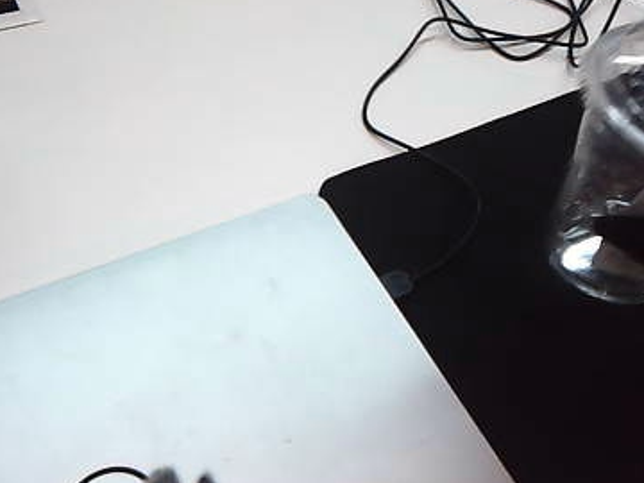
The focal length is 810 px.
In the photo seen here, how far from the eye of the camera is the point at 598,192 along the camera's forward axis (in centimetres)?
34.9

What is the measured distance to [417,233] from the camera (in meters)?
0.465

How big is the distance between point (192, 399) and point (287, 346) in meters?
0.053

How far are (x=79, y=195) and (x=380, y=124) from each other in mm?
193

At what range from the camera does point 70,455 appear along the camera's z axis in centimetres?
34.6

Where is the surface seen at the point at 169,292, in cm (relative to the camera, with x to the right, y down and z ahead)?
(-7.6, 2.5, 39.9)

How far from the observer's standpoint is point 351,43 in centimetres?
55.8

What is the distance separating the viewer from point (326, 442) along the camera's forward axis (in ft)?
1.221

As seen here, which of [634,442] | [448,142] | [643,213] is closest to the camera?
[643,213]

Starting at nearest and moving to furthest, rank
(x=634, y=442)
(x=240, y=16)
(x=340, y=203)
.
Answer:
(x=634, y=442)
(x=340, y=203)
(x=240, y=16)

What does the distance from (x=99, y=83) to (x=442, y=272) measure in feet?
0.789

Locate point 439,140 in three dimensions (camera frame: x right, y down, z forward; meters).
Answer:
(0.073, -0.064, 0.512)

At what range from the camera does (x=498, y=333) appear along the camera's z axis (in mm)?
434

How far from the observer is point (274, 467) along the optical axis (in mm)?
361

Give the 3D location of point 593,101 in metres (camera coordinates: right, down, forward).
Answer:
(0.107, -0.056, 0.327)

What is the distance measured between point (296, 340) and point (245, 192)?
0.352 ft

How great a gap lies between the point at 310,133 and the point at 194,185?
8.5 centimetres

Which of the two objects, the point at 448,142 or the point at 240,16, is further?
the point at 240,16

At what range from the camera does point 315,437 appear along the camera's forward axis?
37.2 centimetres

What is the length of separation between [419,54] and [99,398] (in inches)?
12.91

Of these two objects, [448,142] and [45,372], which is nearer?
[45,372]

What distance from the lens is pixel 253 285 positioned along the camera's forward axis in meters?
0.411
